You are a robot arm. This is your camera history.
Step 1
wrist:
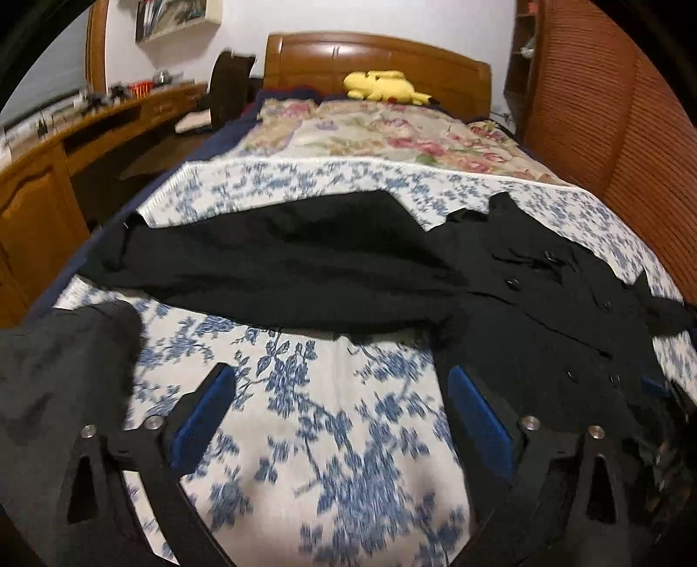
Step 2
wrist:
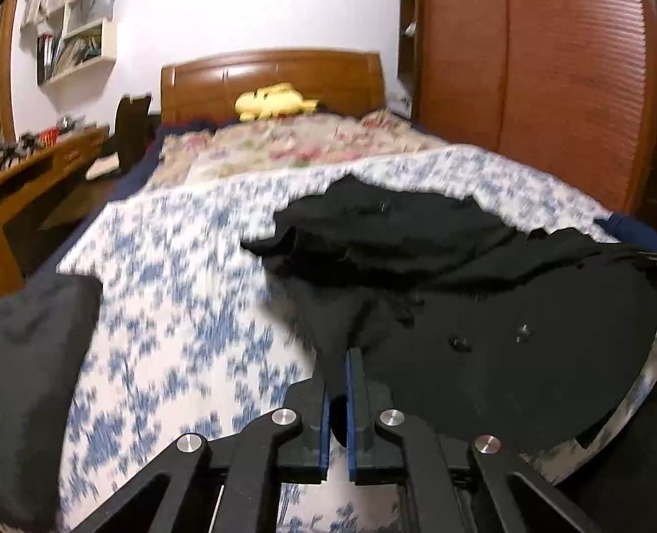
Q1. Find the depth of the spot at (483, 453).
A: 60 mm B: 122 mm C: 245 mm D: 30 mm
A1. A: 60 mm

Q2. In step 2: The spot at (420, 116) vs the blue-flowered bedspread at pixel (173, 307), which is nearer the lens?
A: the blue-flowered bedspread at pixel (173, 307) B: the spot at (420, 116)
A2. A: the blue-flowered bedspread at pixel (173, 307)

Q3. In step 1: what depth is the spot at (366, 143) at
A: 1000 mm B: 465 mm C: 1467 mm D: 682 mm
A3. D: 682 mm

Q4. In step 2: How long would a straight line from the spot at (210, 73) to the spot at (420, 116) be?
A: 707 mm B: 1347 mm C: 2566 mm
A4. B: 1347 mm

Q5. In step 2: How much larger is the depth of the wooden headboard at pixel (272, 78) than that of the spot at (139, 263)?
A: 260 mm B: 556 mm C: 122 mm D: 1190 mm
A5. D: 1190 mm

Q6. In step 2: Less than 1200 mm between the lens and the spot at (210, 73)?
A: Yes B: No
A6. B: No

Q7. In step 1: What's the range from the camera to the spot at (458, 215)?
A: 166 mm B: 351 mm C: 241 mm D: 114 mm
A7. B: 351 mm

